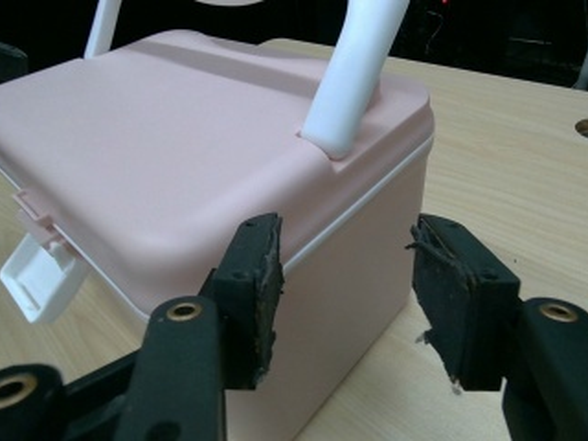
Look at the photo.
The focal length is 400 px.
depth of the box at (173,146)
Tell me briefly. I'd estimate 15.5 centimetres.
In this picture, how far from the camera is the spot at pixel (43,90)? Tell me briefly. 21.9 centimetres or so.
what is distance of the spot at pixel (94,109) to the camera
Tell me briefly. Maybe 19.3 centimetres.
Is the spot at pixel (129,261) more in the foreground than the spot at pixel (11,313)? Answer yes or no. Yes
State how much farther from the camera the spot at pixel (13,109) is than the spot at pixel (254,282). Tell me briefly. by 13.0 centimetres
